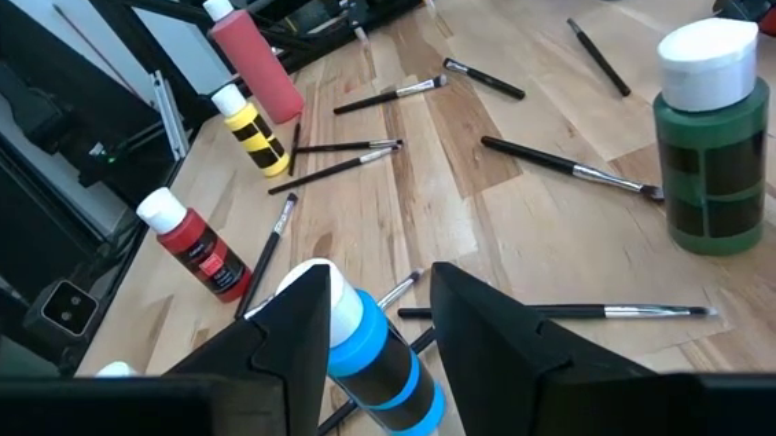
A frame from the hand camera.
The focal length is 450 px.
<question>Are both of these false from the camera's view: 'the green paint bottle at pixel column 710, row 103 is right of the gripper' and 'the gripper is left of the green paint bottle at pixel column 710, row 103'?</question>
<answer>no</answer>
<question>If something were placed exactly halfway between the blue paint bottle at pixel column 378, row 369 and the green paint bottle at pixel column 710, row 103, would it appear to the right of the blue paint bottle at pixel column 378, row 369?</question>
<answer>yes</answer>
